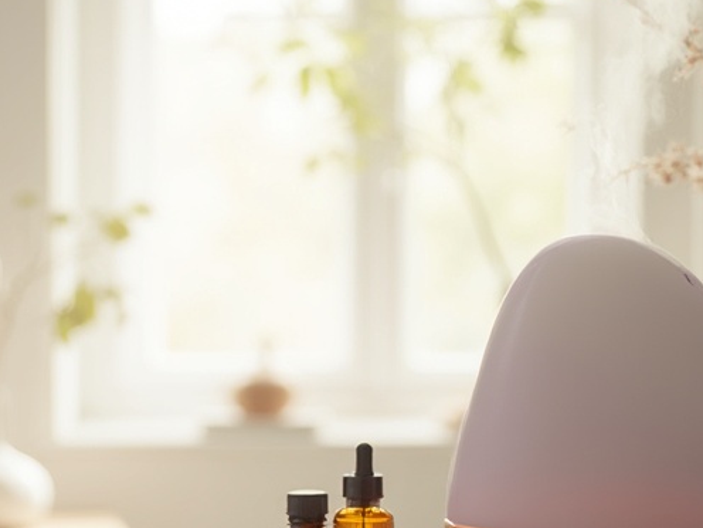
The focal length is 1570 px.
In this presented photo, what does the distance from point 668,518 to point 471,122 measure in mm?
2116

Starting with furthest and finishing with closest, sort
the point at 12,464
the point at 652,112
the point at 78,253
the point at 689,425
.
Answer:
the point at 78,253, the point at 12,464, the point at 652,112, the point at 689,425

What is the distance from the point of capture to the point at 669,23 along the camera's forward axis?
65.2 inches

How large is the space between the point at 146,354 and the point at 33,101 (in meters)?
0.63

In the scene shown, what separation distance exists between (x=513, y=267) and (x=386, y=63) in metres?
0.50

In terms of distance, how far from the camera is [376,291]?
124 inches

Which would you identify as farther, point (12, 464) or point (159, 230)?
point (159, 230)

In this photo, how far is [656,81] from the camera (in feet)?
5.49

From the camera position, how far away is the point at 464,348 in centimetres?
323

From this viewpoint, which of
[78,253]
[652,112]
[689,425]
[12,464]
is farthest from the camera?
[78,253]

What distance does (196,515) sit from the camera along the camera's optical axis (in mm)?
2768

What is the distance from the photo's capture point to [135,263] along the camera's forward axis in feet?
10.3

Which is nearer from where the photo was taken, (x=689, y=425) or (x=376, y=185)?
(x=689, y=425)

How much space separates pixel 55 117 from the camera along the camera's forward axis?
279cm

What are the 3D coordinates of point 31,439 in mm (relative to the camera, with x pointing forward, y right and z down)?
(2728, -563, 309)

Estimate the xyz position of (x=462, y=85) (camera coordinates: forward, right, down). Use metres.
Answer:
(2.99, 0.21, -0.33)

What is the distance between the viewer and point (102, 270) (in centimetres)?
303

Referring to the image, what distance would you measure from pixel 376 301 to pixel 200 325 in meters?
0.36

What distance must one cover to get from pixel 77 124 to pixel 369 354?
744 millimetres

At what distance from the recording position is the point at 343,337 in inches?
125

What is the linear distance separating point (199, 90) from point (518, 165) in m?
0.66

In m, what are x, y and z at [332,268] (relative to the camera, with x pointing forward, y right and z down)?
(3.22, -0.04, 0.01)

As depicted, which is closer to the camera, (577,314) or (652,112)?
(577,314)
